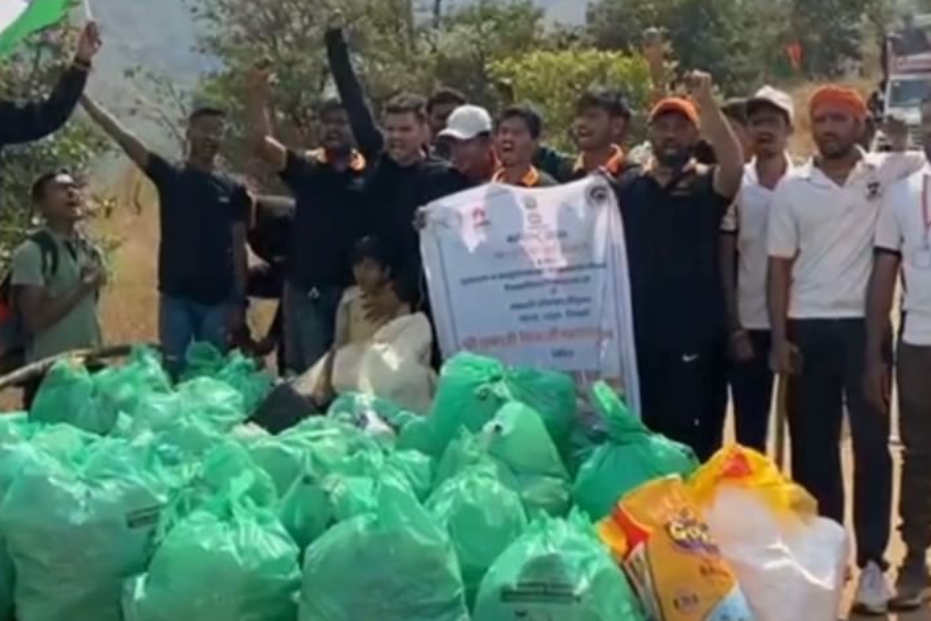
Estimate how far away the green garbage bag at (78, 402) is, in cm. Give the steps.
Endpoints: (32, 399), (116, 415)
Physical span ≈ 32.3 cm
Apparent span = √((116 − 32)² + (415 − 399)²) = 86 px
Focal length ≈ 1670 px
Depth = focal length × physical span / apparent span = 1670 × 32.3 / 86 = 627.2 cm
